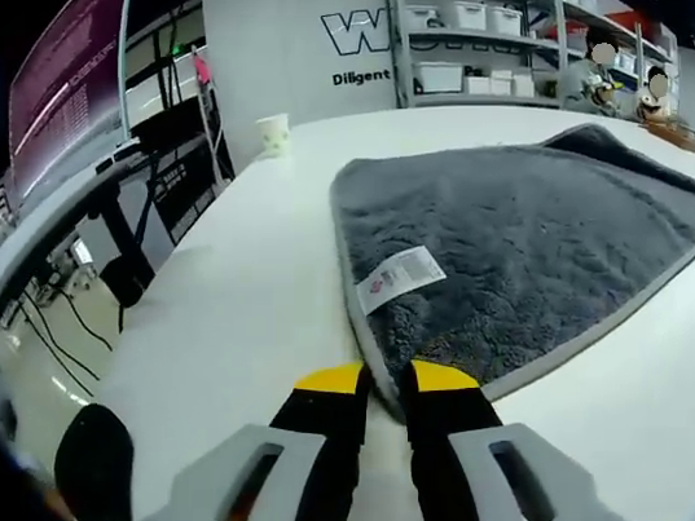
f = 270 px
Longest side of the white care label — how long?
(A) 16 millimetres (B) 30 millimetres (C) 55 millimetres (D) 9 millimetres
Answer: (C) 55 millimetres
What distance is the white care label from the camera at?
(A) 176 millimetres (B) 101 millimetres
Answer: (A) 176 millimetres
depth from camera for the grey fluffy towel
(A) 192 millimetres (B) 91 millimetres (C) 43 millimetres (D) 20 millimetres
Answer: (A) 192 millimetres
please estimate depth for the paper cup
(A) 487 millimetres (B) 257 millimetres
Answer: (A) 487 millimetres
